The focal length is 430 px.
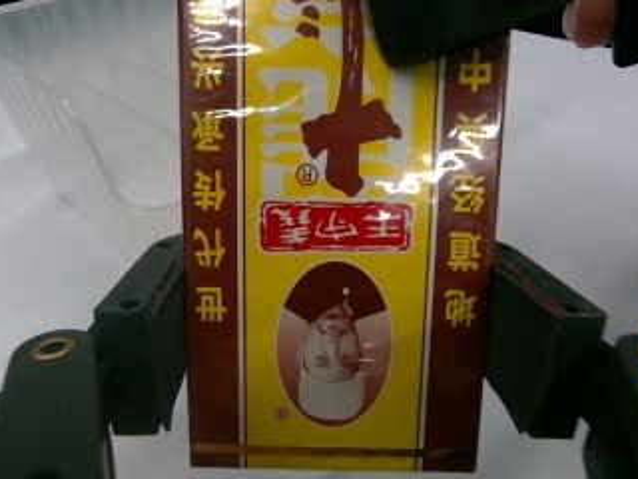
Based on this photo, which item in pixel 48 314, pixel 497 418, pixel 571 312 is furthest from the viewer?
pixel 48 314

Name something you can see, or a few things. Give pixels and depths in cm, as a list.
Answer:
- box (333, 248): 8.0 cm

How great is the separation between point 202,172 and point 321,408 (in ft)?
0.163

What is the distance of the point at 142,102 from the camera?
241 mm

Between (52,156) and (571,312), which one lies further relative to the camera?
(52,156)

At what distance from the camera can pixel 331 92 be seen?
0.077 m

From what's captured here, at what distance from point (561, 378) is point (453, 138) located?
0.137 ft

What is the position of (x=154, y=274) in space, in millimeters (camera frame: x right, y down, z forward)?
(-30, 6, 77)

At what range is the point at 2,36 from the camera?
198mm

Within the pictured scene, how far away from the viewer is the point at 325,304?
0.266 ft

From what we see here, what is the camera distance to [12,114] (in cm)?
19.6

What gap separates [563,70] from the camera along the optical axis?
0.384 meters

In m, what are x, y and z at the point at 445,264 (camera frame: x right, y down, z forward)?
(0.023, 0.005, 0.081)

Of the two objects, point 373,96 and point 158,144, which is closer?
point 373,96

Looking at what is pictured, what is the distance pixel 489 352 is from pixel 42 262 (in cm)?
21.0

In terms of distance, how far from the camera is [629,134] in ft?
1.020

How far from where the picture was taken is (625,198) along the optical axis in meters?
0.260

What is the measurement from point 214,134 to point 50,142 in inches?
5.55
